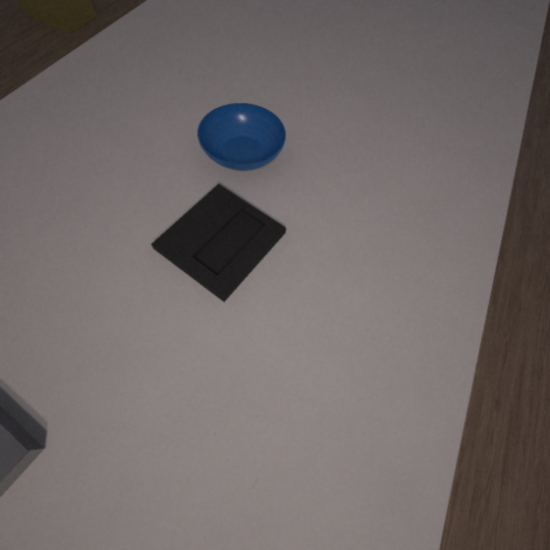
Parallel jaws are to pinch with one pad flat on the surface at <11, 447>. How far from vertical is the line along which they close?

0 deg.

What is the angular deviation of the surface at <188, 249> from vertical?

89 deg.

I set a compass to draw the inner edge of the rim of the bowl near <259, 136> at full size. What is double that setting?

9.8cm.

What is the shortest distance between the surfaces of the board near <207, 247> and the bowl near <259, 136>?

2.0cm.

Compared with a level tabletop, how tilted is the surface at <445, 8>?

0 deg.

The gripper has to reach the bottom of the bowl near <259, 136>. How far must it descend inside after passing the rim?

2.8cm.

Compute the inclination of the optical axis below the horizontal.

64 deg.

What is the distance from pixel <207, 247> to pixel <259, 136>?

17.0cm.

